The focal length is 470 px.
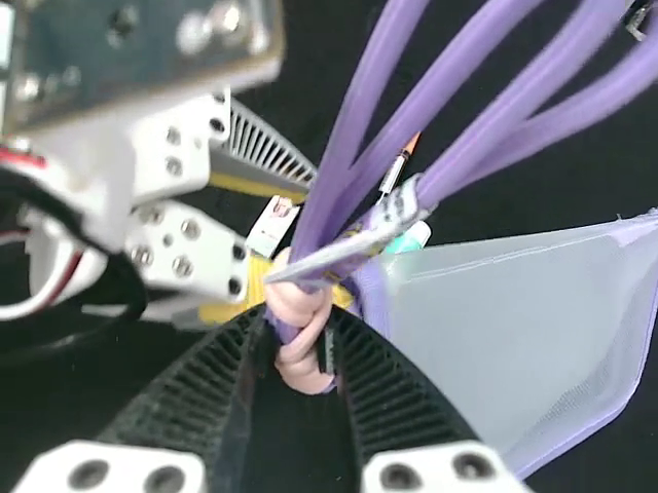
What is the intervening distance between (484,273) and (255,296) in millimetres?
183

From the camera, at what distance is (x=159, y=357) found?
23.8 centimetres

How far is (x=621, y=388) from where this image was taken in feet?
0.946

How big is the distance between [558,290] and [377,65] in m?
0.252

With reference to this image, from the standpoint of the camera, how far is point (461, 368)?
0.880 ft

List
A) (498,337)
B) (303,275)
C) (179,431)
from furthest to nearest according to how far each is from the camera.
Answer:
(498,337)
(303,275)
(179,431)

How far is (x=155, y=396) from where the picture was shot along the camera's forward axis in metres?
0.087

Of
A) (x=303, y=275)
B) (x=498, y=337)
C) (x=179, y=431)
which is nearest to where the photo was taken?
(x=179, y=431)

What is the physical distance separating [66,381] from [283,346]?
0.160 m

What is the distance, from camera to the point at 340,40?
30.2 centimetres

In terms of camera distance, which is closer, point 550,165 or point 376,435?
point 376,435

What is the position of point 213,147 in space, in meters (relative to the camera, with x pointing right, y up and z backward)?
(-0.037, 0.031, -0.157)

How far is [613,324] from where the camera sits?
298mm

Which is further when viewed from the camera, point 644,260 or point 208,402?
point 644,260

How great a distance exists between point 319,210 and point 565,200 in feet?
0.856

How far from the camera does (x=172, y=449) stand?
3.04 inches

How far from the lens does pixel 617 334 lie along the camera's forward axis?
0.974 ft

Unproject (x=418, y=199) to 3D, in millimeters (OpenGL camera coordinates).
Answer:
(20, 8, -95)

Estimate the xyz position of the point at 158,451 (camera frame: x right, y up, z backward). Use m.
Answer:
(-0.026, -0.034, -0.075)

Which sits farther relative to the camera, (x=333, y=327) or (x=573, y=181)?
(x=573, y=181)

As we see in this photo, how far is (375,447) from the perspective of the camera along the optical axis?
3.11 inches
